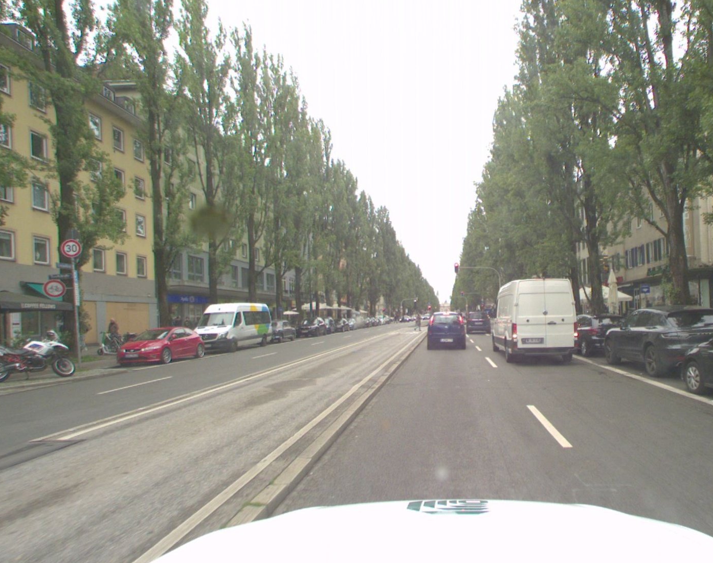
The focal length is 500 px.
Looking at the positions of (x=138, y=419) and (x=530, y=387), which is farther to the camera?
(x=530, y=387)

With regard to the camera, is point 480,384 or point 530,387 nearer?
point 530,387

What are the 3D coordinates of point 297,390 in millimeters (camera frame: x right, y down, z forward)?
(-1038, 2086, 9790)

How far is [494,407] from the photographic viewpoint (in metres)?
7.67

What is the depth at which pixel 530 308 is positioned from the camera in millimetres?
13629

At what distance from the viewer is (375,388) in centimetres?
964

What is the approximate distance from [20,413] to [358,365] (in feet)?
24.1

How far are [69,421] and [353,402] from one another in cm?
453

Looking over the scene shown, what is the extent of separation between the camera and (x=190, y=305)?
152 feet

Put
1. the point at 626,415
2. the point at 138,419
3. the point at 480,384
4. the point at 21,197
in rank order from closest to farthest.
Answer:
the point at 626,415 < the point at 138,419 < the point at 480,384 < the point at 21,197

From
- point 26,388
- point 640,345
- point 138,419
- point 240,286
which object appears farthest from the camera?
point 240,286

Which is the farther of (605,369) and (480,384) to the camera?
(605,369)

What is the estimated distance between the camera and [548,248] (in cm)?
3032

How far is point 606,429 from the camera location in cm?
580

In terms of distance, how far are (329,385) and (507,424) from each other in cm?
460

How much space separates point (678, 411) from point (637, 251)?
37.9m

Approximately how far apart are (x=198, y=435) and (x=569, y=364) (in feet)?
34.5

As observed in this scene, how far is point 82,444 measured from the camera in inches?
251

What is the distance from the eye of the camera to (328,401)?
839 centimetres

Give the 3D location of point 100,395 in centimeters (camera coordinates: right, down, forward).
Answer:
(-562, 259, 1229)

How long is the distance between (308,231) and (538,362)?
152ft

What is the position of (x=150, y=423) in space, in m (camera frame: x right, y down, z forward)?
(-2.72, 1.95, 7.28)

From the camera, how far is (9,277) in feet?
95.0
